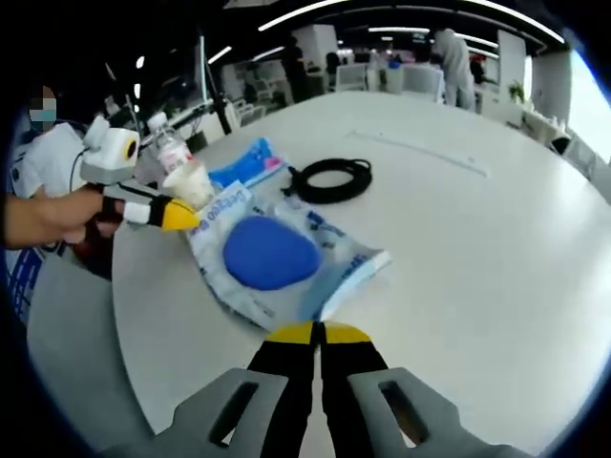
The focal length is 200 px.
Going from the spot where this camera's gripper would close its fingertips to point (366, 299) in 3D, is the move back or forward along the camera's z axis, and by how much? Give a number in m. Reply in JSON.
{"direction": "forward", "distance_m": 0.030}

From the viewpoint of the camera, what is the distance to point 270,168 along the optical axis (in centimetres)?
32.9

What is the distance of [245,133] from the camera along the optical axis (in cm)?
56.2

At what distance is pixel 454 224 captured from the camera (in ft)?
0.628

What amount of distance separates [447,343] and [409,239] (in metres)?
0.111

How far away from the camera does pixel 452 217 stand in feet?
0.656

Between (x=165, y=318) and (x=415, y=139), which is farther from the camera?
(x=415, y=139)

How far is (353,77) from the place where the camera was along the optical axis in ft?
7.124

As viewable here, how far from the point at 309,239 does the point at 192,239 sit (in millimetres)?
144

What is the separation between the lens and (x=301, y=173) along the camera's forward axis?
28.9cm

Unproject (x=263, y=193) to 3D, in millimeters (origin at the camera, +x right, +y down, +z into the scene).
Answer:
(-77, -58, 289)

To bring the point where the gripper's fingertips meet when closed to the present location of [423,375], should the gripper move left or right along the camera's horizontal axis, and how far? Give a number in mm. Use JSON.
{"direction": "right", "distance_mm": 67}

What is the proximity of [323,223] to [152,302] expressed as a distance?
0.774 ft

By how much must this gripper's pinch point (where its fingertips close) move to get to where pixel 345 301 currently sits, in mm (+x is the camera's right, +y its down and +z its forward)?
(13, 2, 32)

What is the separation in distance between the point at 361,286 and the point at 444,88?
2.337 m

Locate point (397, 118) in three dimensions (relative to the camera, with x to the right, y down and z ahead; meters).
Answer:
(0.221, -0.308, 0.454)

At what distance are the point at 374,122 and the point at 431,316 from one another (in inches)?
18.33

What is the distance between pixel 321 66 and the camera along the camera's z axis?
8.574ft

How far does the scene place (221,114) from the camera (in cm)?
64.4

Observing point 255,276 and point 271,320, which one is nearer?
point 271,320

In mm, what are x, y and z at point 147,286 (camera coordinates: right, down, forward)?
(-233, 75, 200)

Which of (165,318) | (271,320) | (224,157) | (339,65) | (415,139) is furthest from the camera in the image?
(339,65)

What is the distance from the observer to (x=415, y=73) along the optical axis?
51.25 inches

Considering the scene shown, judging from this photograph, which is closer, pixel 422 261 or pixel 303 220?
pixel 422 261

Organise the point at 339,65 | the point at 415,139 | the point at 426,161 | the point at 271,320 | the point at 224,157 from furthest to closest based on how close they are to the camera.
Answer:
the point at 339,65 → the point at 224,157 → the point at 415,139 → the point at 426,161 → the point at 271,320

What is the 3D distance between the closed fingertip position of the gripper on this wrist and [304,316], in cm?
2.2

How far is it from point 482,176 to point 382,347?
312 millimetres
